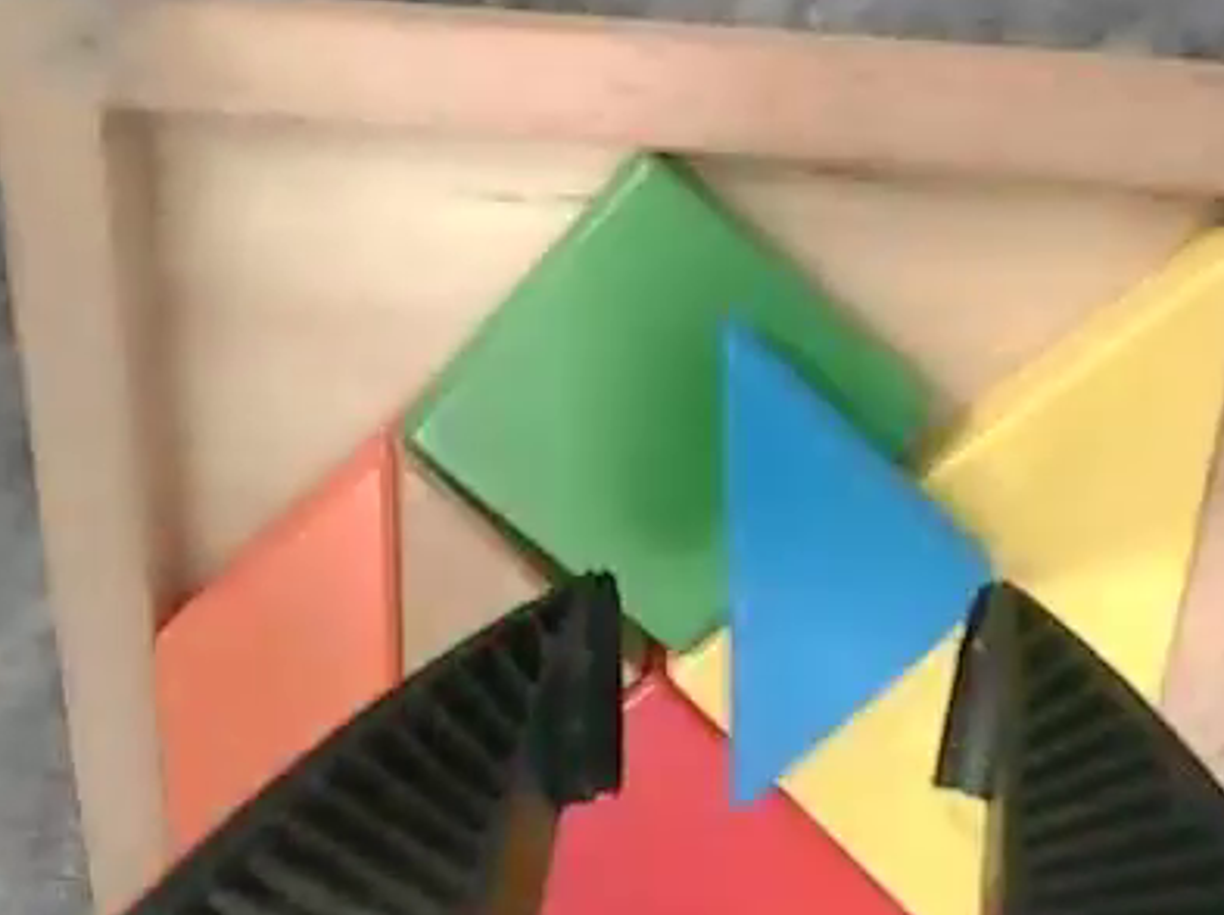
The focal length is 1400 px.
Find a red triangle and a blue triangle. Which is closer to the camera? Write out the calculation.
Red triangle: pixel (705, 897), depth ≈ 15.1 cm
Blue triangle: pixel (830, 543), depth ≈ 12.7 cm
Compare the depths: 12.7 < 15.1
Closer: blue triangle
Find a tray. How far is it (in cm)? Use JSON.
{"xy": [51, 437], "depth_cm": 13.6}
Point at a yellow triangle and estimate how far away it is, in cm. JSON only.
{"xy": [1129, 437], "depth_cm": 13.1}
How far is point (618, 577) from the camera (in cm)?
13.6
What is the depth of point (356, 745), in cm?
10.1
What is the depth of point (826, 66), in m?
0.121
